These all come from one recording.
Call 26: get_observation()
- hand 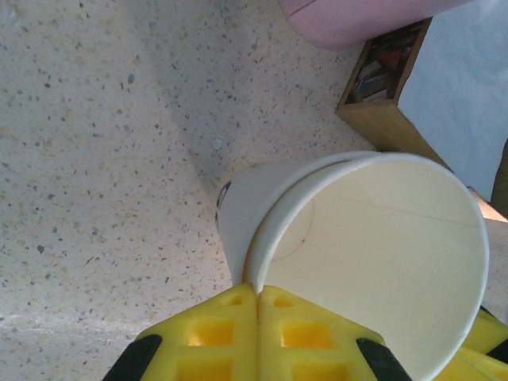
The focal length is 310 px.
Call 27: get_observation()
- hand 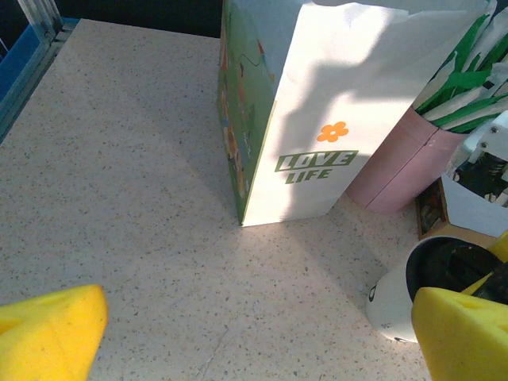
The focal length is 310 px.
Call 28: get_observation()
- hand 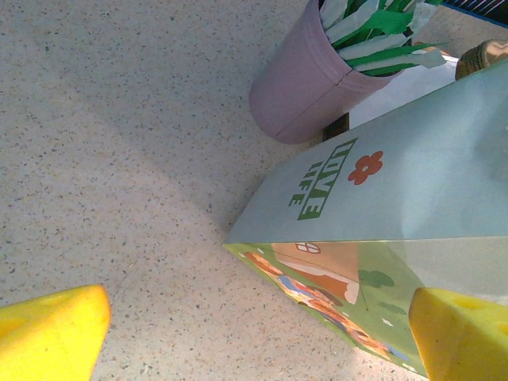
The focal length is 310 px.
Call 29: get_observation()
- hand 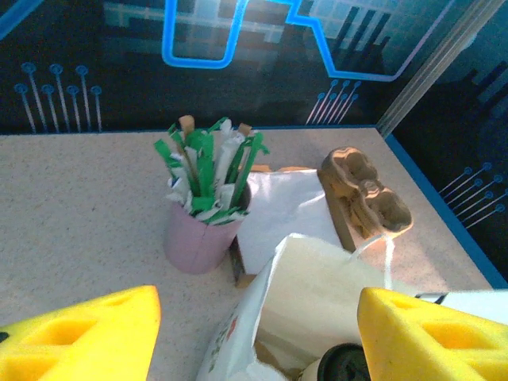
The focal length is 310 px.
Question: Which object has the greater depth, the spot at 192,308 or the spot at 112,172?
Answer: The spot at 112,172, I'd say.

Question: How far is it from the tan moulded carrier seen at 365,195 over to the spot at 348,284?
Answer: They're about 13.9 in apart.

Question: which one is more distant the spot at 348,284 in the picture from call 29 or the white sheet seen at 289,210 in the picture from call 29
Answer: Looks like the white sheet seen at 289,210 in the picture from call 29.

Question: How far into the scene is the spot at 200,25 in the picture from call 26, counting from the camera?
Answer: I'd say 7.5 in.

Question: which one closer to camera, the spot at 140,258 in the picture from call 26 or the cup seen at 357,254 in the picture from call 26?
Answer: The cup seen at 357,254 in the picture from call 26.

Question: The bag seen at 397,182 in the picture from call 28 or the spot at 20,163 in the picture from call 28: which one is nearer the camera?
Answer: The bag seen at 397,182 in the picture from call 28 is closer to the camera.

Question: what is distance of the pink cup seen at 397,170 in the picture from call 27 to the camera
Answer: Its depth is about 12.9 in.

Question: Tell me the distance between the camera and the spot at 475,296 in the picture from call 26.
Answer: Roughly 4.3 in from the viewpoint.

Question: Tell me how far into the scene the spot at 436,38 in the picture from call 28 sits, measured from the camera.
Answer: Roughly 22.0 in.

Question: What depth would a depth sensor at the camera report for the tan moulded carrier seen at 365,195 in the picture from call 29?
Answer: The tan moulded carrier seen at 365,195 in the picture from call 29 sits about 24.3 in away.

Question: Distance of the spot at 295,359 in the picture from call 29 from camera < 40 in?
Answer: Yes.

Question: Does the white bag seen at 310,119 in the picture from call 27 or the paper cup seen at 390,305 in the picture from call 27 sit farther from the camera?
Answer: The paper cup is the more distant one.

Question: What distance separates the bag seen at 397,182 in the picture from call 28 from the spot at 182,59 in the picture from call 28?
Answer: About 12.3 in, straight-line.

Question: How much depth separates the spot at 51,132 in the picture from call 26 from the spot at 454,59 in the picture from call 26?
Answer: 4.3 in, approximately.

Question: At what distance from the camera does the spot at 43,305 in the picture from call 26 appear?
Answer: Roughly 6.6 in.

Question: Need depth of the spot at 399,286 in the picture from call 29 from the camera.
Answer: 11.4 in from the camera.

